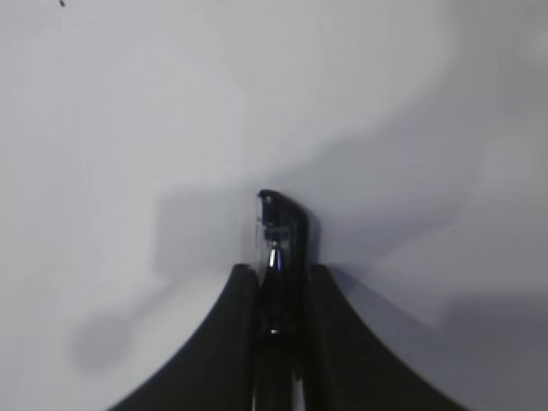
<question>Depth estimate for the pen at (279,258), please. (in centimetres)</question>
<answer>about 10.9 centimetres</answer>
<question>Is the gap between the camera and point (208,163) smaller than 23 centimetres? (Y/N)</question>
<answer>Y</answer>
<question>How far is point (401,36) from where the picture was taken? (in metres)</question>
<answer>about 0.102 metres</answer>
